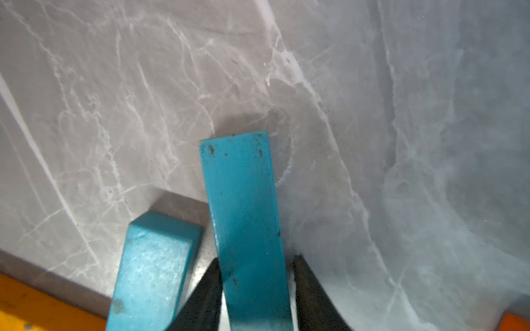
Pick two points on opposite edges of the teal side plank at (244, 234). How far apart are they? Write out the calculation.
Real size ≈ 2.7 cm
Endpoints: (215, 239), (279, 230)
Size in the image = √((279 − 215)² + (239 − 230)²) = 65 px
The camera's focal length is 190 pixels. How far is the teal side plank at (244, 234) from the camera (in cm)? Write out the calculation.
Distance from the camera = focal length × real size / size in the image = 190 × 2.7 / 65 = 7.9 cm
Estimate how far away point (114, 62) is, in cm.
9.0
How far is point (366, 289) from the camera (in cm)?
10.3
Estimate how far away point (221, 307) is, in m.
0.102
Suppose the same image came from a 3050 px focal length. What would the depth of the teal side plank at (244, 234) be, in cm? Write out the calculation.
Distance from the camera = focal length × real size / size in the image = 3050 × 2.7 / 65 = 126.7 cm
